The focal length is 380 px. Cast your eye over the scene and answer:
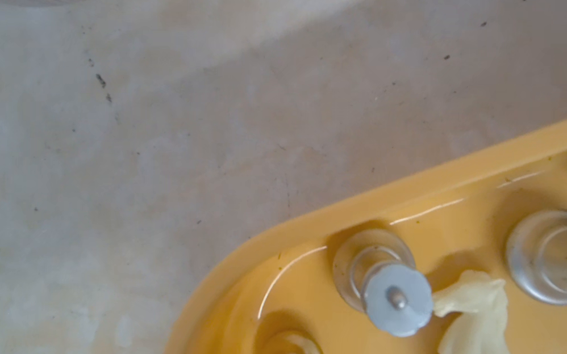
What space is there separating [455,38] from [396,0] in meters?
0.025

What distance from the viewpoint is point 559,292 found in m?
0.132

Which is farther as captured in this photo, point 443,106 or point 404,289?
point 443,106

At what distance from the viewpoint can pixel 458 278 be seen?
0.476ft

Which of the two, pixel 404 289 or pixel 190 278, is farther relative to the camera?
pixel 190 278

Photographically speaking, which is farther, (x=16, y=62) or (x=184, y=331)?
(x=16, y=62)

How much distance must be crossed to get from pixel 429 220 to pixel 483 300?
1.16 inches

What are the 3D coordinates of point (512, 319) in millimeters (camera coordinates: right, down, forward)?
(80, 47, 144)

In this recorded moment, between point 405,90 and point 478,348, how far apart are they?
8.7 cm

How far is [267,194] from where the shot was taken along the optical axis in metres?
0.150

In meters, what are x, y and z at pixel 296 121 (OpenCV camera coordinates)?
(0.005, -0.020, 0.149)

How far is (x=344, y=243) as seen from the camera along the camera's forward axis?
0.457ft

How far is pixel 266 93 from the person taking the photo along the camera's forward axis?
149mm

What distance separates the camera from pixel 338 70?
148 mm

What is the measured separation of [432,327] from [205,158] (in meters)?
0.103

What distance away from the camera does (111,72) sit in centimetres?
15.2

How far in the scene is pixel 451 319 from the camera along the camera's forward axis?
0.146 meters

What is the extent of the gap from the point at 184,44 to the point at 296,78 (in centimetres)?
4.7

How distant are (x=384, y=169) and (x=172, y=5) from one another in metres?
0.104

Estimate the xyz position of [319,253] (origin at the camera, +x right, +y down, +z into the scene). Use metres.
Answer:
(0.013, 0.027, 0.146)

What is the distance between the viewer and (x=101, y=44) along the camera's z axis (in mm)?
152
